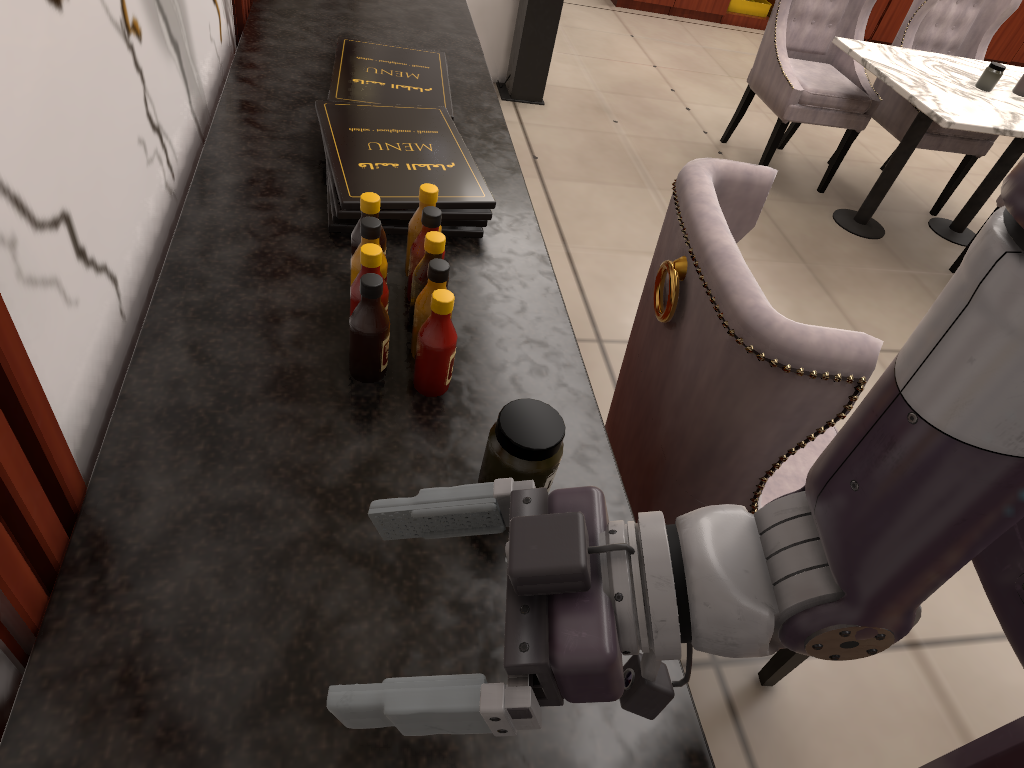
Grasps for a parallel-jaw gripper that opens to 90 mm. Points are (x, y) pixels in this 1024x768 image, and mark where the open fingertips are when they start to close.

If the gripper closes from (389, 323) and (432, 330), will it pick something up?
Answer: No

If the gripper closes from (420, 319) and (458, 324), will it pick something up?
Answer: Yes

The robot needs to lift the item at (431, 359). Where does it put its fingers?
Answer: [[418, 319], [460, 325]]

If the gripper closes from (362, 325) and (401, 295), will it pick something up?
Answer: Yes

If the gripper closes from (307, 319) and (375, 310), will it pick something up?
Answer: No

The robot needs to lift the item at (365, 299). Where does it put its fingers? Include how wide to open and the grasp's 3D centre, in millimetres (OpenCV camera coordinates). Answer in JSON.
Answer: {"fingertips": [[343, 292], [391, 320]], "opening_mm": 63, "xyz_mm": [-147, -79, 680]}

